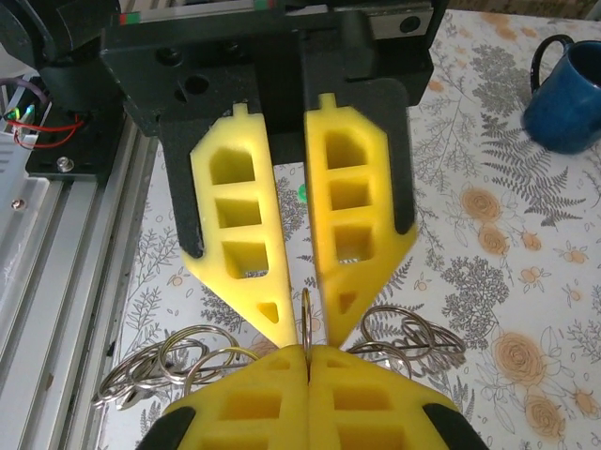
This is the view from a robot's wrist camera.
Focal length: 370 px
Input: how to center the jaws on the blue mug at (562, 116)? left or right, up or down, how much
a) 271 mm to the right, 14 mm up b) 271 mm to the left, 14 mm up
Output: a)
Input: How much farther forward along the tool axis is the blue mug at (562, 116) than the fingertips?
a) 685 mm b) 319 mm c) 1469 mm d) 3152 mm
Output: b)
